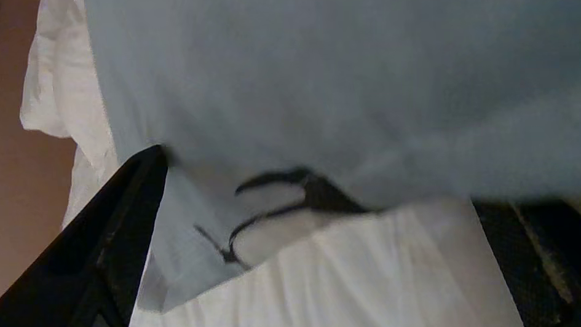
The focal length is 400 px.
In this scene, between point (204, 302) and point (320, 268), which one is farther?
point (204, 302)

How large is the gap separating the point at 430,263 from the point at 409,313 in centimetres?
3.1

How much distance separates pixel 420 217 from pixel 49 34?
1.396 metres

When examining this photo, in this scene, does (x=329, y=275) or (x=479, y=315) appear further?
(x=329, y=275)

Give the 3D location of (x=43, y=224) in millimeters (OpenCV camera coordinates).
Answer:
(-1314, 322, 2073)

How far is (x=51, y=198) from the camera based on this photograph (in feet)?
7.001

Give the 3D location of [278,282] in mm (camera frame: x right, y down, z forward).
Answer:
(-11, 101, 334)

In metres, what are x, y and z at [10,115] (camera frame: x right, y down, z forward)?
(-1.522, -0.262, 2.124)

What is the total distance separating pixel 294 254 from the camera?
1.061 feet

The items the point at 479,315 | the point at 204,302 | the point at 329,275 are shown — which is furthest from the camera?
the point at 204,302

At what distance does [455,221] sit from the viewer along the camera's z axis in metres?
0.217

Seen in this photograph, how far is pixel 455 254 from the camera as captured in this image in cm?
21.4

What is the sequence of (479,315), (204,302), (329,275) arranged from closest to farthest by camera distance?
(479,315), (329,275), (204,302)

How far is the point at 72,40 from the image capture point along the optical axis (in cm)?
91.7

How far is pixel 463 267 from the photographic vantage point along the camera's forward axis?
20.9 centimetres

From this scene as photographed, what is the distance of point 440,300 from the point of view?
21.4 centimetres

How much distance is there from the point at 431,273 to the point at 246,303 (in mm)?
200

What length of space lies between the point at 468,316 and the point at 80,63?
3.224 ft

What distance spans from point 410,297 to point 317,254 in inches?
3.44

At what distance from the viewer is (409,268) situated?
23.3 centimetres

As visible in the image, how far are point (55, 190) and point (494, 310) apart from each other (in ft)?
7.909

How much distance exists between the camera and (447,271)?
21.5 cm
